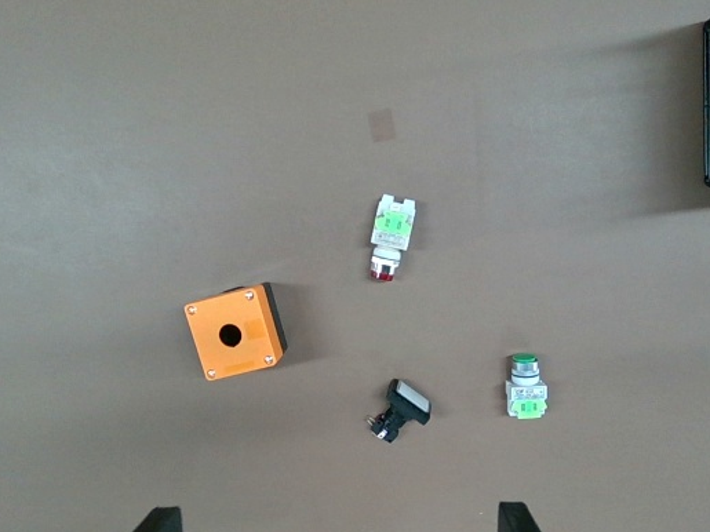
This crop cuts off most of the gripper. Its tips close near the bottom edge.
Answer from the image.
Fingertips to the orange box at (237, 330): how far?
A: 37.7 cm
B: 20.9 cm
A
